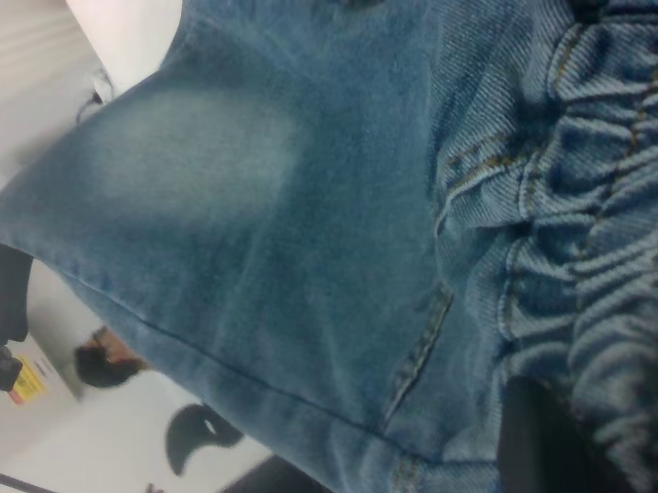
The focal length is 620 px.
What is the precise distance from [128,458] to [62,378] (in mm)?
377

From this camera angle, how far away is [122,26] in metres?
0.681

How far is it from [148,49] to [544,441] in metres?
0.631

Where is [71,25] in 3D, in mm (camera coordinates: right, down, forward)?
(-409, -369, 1024)

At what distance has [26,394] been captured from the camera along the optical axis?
2.267m

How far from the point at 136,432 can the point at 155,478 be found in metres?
0.175

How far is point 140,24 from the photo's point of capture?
61.6cm

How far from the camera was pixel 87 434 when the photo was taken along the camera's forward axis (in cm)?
227.0

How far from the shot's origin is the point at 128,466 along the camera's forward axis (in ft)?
7.427

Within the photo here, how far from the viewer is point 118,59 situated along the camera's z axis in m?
0.787

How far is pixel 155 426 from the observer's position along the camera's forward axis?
7.545 ft

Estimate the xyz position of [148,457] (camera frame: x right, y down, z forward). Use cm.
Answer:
(-63.3, 74.4, 227.7)

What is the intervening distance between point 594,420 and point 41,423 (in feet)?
8.089

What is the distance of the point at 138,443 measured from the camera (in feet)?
7.488

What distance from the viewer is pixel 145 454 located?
227.7 cm

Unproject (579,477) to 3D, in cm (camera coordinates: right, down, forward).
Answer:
(3.6, 3.2, 9.0)

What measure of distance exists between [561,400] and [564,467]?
0.079 ft

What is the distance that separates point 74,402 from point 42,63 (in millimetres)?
1554
